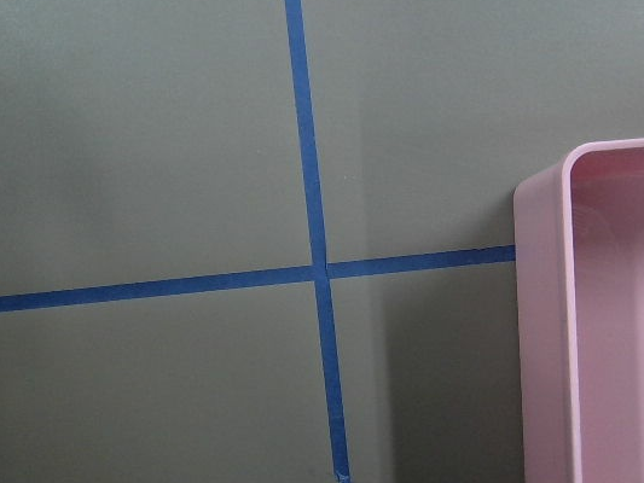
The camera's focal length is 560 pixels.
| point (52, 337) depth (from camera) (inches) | 14 |
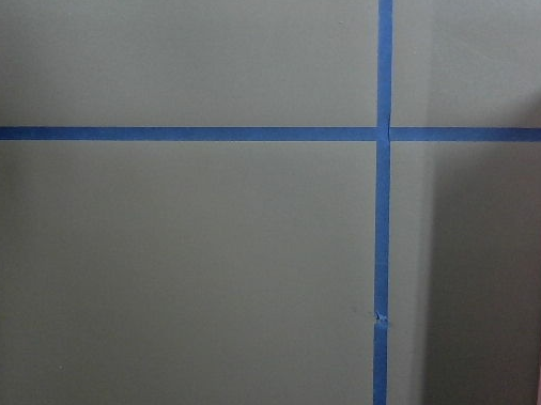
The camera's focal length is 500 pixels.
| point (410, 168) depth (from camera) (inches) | 14 |
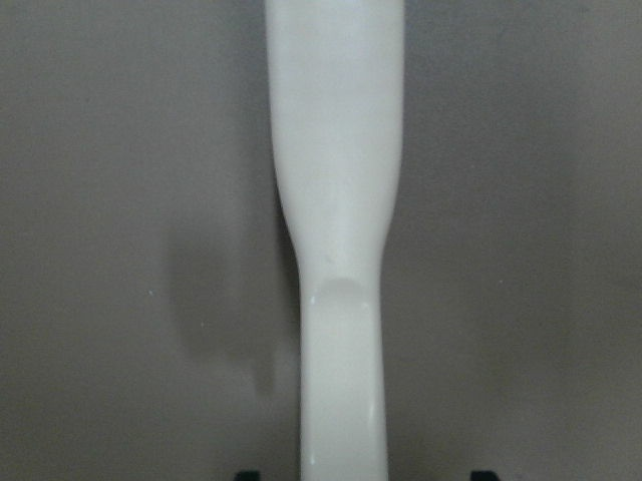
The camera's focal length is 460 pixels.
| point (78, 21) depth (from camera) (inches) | 7 |
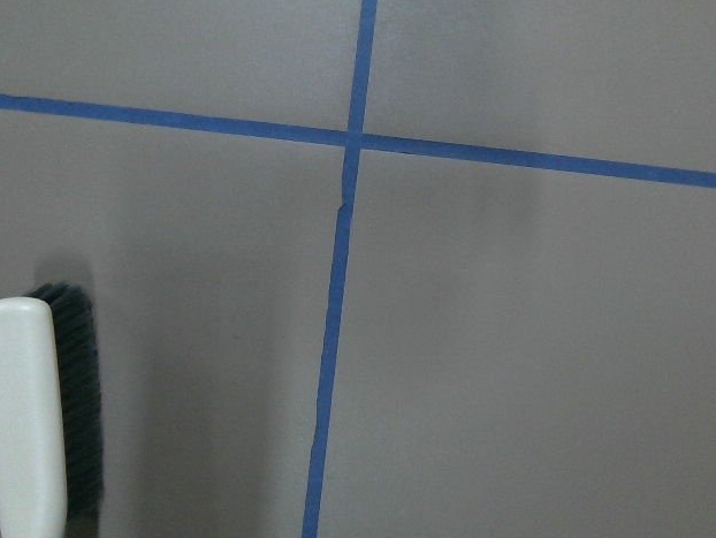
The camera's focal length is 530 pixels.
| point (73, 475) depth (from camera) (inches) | 14 |
